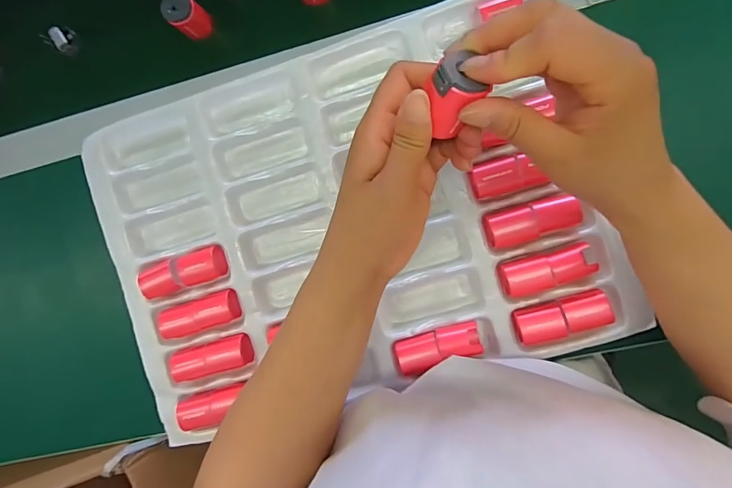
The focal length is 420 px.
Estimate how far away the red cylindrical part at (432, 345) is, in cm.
36.6
